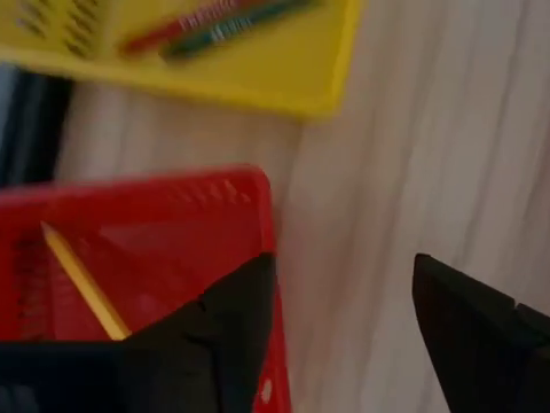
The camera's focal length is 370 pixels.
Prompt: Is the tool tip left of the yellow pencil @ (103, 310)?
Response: No.

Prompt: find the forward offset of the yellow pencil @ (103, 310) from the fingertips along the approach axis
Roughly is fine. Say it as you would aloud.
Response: Thirty-nine millimetres.

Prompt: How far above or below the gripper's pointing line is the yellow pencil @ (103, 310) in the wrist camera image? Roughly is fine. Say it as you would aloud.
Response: Down forty-one millimetres.

